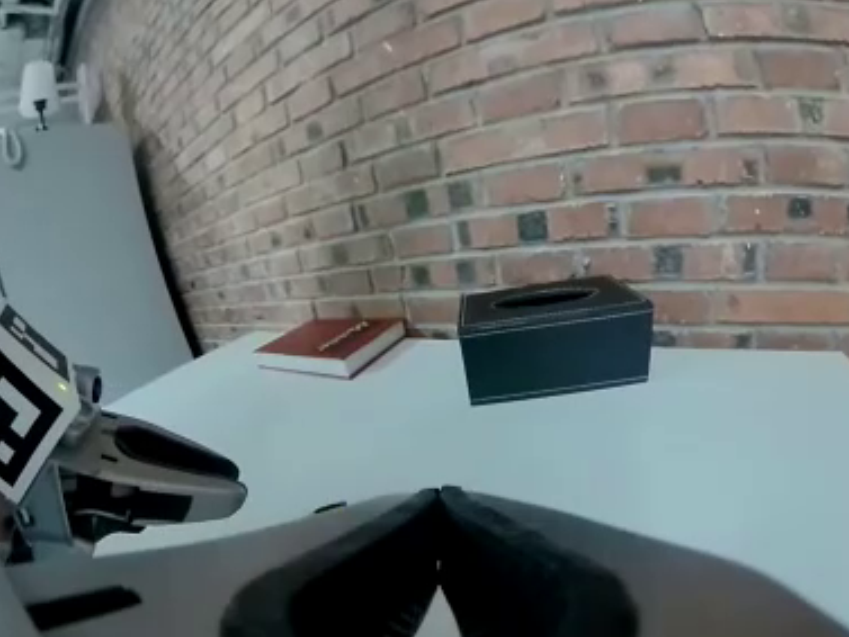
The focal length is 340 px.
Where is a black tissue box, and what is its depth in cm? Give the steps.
Location: (564, 336)
Endpoints: (462, 351), (652, 324)
Span in pixels = √((652 − 462)² + (351 − 324)²) = 192 px
Physical span ≈ 19.6 cm
Depth = focal length × physical span ÷ span in pixels = 340 × 19.6 ÷ 192 = 34.7 cm
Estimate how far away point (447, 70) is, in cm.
41.2
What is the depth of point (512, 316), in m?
0.34
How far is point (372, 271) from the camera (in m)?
0.60
